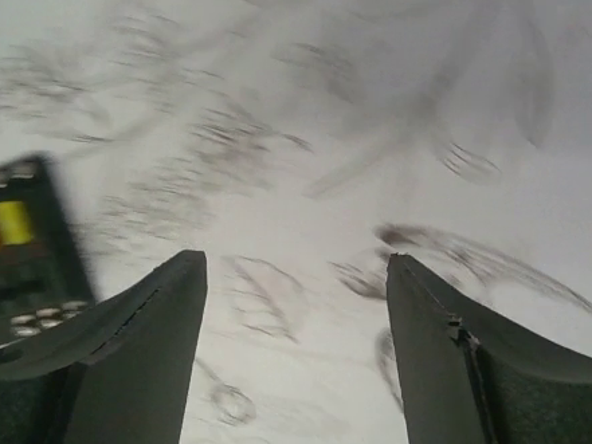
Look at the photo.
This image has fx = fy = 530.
estimated 3D distance, the spot at (446, 356) to the spot at (118, 389): 5.4 cm.
farther target (the spot at (446, 356), the spot at (15, 180)): The spot at (15, 180).
camera-nearest of the spot at (55, 141) and the spot at (559, 109): The spot at (559, 109).
